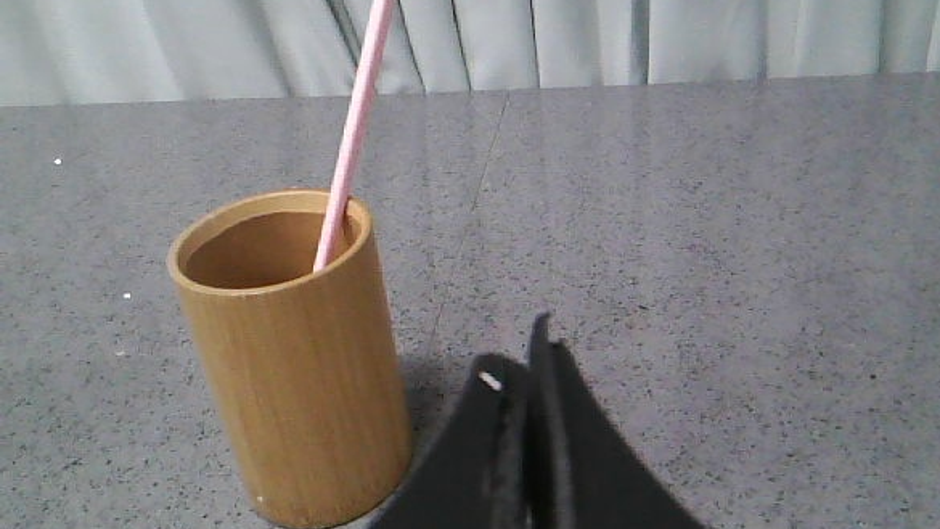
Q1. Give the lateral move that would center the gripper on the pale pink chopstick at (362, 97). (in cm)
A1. left 6.8

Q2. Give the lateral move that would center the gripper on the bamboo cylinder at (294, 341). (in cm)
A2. left 8.7

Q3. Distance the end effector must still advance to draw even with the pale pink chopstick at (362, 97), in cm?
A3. 23.7

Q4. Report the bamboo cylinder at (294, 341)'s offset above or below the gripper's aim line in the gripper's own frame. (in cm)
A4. down 8.9

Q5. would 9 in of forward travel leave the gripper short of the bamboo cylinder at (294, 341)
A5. No.

